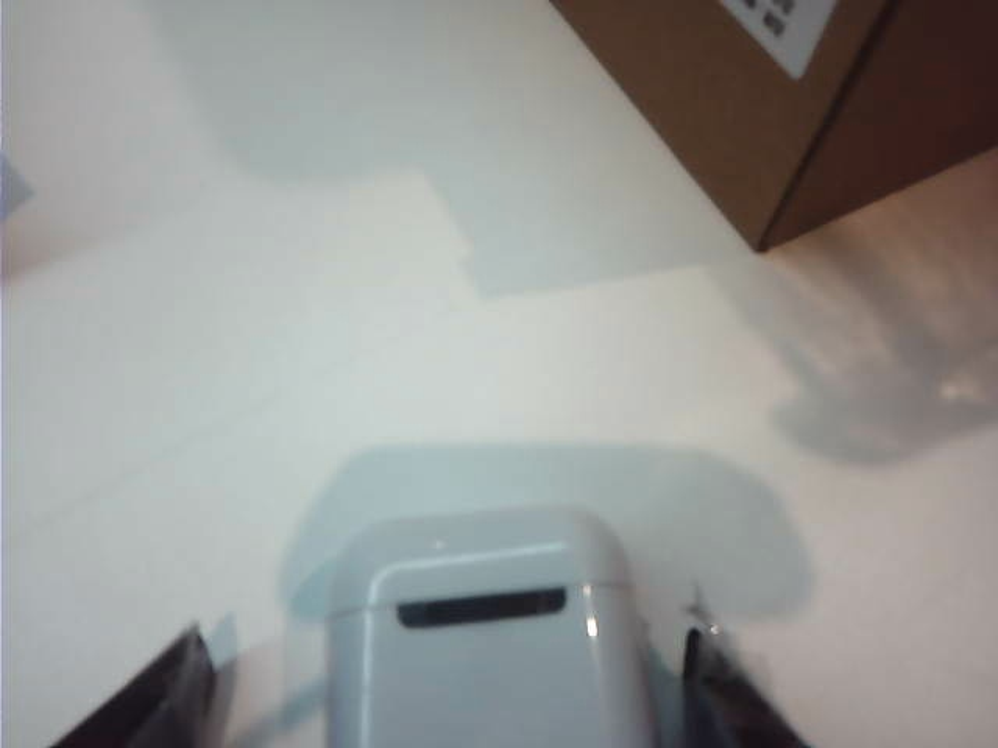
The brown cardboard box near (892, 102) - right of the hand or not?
yep
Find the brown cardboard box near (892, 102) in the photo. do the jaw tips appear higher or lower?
lower
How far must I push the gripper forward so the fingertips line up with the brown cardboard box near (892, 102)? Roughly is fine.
0.07 metres
